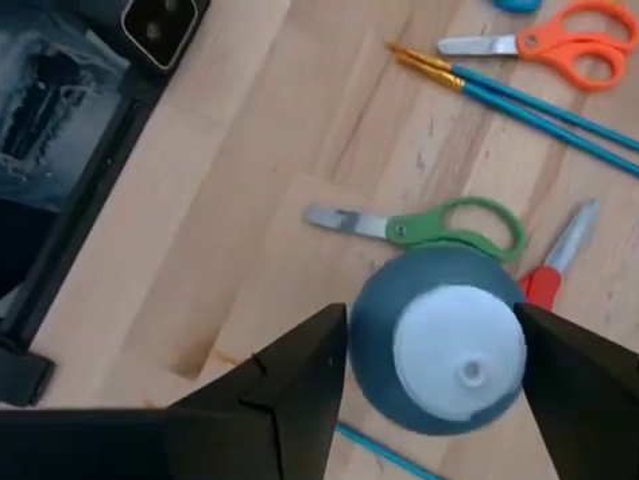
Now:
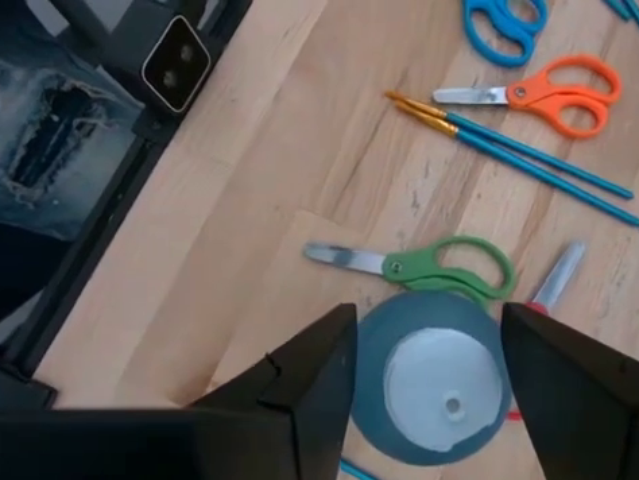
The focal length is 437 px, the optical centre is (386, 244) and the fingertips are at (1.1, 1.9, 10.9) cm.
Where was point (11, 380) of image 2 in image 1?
[7, 354]
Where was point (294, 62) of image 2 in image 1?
[289, 10]
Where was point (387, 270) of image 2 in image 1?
[391, 233]
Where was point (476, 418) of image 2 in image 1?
[497, 384]
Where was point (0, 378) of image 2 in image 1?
out of view
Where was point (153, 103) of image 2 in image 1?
[137, 59]
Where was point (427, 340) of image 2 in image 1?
[443, 297]
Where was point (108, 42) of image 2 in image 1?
out of view
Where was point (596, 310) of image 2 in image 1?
[610, 273]
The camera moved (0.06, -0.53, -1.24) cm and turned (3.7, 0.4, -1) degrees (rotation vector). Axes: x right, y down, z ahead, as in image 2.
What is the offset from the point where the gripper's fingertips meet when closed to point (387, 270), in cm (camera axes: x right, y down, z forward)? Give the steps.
Match in image 1: (391, 233)
Lens distortion: small
Corrected for the turn = (391, 233) rotated by (-3.7, -0.4, 1) degrees = (388, 261)
Shift in y = 261 - 270 = -9 px, too small to triangulate
Estimated depth ≈ 25.3 cm
Right of the camera = (x - centre x) × depth / focal length = (387 - 386) × 25.3 / 437 = 0.1 cm
Down from the camera = (y - centre y) × depth / focal length = (270 - 244) × 25.3 / 437 = 1.5 cm
From the fingertips = (right, down, depth) - fingertips = (0.1, 1.5, 25.3) - (1.1, 1.9, 10.9) = (-1.0, -0.4, 14.4) cm
Between the fingers? no
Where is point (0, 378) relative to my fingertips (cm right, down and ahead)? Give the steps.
Match in image 1: out of view, so can't triangulate
Estimated depth ≈ 23.2 cm
Right of the camera ≈ -20.8 cm
Down from the camera ≈ 7.2 cm
From the fingertips = (right, down, depth) - fingertips = (-20.8, 7.2, 23.2) - (1.1, 1.9, 10.9) = (-21.9, 5.3, 12.3) cm
Between the fingers? no
